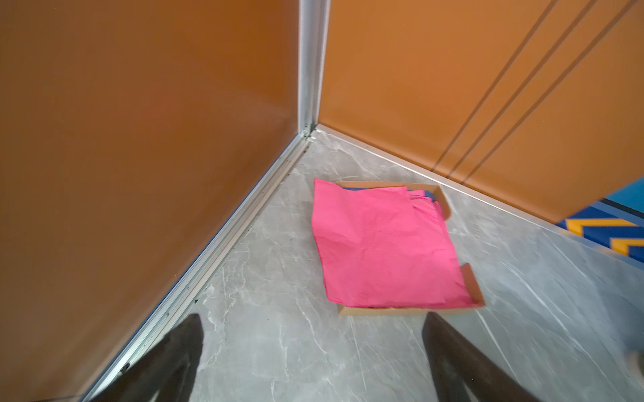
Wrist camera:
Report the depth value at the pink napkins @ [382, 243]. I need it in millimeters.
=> 379mm
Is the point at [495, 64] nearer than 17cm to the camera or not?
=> No
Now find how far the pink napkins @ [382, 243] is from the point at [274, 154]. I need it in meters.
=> 0.313m
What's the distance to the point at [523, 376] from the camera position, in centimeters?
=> 32.9cm
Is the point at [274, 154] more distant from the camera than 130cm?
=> No
